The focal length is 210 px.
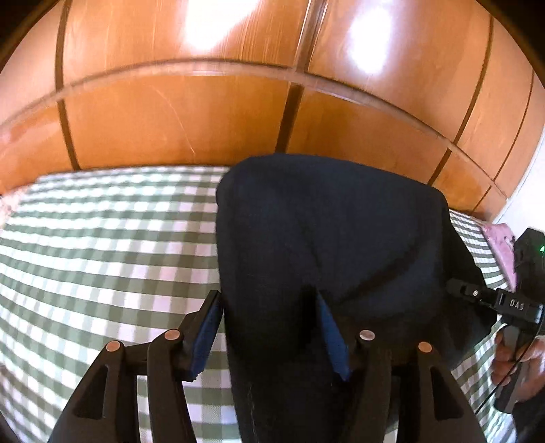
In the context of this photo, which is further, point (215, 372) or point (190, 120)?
point (190, 120)

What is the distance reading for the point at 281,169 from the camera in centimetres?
13.7

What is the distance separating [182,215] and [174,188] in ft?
0.159

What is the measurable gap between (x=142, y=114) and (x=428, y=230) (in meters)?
0.383

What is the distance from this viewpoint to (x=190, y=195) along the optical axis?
23.6 centimetres

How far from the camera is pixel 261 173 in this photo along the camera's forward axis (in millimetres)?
130

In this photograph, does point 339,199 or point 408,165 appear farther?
point 408,165

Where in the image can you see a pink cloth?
[501, 242]

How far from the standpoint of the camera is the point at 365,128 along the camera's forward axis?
27.3 cm

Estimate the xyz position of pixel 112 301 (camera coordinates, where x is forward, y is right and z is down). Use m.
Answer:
(0.136, -0.135, 0.055)

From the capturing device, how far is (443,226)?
0.584 ft

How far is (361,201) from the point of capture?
0.156 meters

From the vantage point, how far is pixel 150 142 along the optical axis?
0.251 meters

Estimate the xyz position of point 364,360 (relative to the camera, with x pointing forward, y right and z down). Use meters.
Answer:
(0.061, 0.035, 0.045)

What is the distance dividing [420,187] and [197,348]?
0.792 feet

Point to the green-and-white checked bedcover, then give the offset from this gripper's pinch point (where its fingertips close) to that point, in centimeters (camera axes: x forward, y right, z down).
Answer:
[102,239], offset (3.6, -17.4, -3.2)

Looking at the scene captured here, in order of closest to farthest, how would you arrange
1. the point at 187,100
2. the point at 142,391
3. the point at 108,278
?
1. the point at 142,391
2. the point at 108,278
3. the point at 187,100

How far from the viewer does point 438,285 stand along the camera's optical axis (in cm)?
16.3

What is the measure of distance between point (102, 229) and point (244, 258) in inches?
7.15
